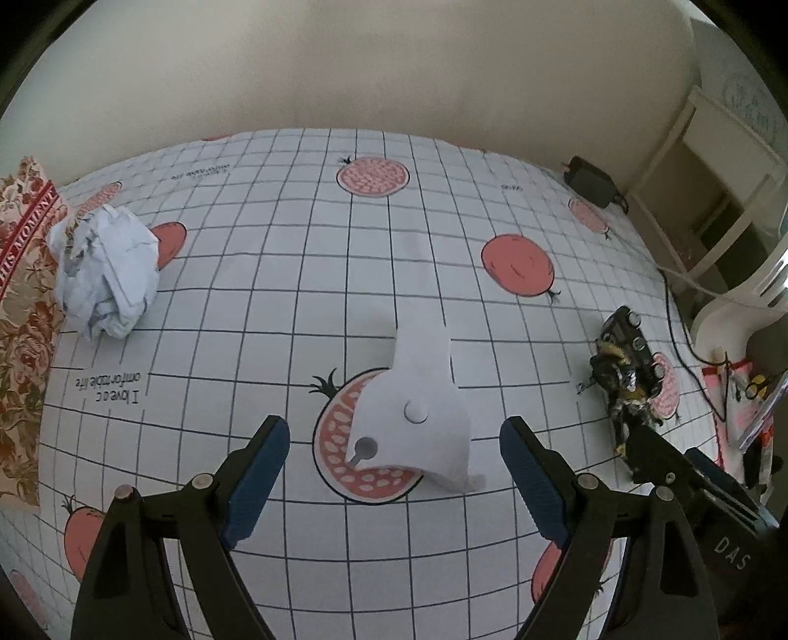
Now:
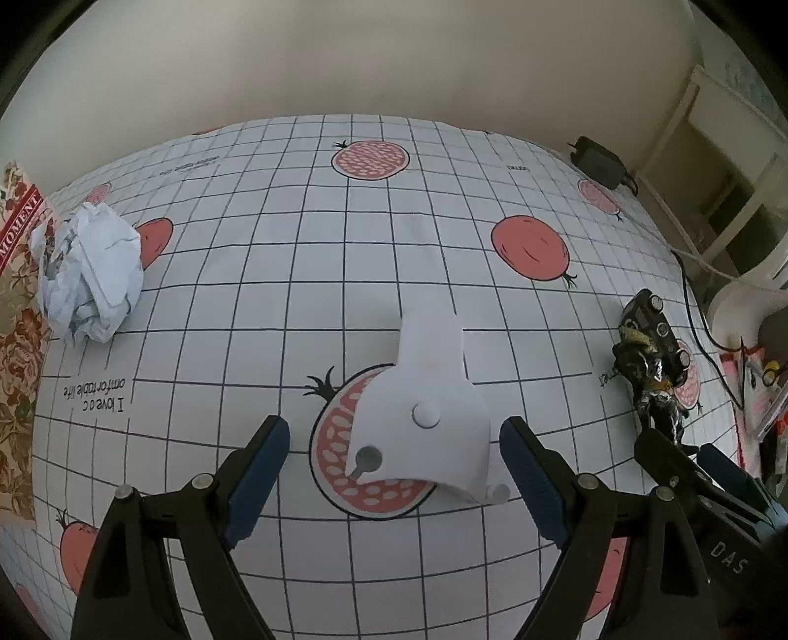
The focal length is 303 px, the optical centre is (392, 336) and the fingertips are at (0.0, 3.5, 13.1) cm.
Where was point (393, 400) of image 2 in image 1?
[388, 398]
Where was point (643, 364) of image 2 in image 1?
[617, 374]
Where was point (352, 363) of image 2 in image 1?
[352, 365]
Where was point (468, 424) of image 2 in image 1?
[452, 422]
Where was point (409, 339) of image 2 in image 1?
[403, 347]
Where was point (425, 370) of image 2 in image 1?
[417, 374]
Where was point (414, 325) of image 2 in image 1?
[408, 334]
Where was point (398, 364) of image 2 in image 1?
[393, 368]
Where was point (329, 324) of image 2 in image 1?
[333, 330]
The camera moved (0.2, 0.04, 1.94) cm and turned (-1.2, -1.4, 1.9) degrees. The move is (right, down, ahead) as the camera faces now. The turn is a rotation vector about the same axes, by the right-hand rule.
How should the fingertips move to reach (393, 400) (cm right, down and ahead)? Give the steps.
Match in image 1: (388, 398)
Lens distortion: small
Corrected for the turn = (388, 398) rotated by (1.2, 1.4, -1.9) degrees = (397, 391)
Parallax in y = 391 - 400 = -9 px, too small to triangulate
Depth ≈ 11.1 cm
Right of the camera = (x - centre x) · depth / focal length = (393 - 392) · 11.1 / 303 = 0.0 cm
Down from the camera = (y - centre y) · depth / focal length = (400 - 336) · 11.1 / 303 = 2.3 cm
Offset = (right, down, depth) - fingertips = (0.0, 2.3, 11.1) - (0.0, 3.5, 13.1) = (0.0, -1.2, -2.0) cm
Would the fingertips close on that exact spot? maybe
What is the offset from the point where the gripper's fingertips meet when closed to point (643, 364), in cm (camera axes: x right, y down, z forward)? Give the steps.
Match in image 1: (617, 374)
Lens distortion: too large to triangulate
Depth ≈ 12.7 cm
Right of the camera ≈ 14.3 cm
Down from the camera ≈ 1.5 cm
Offset = (right, down, depth) - fingertips = (14.3, 1.5, 12.7) - (0.0, 3.5, 13.1) = (14.3, -2.0, -0.4) cm
Would the fingertips close on that exact spot? no
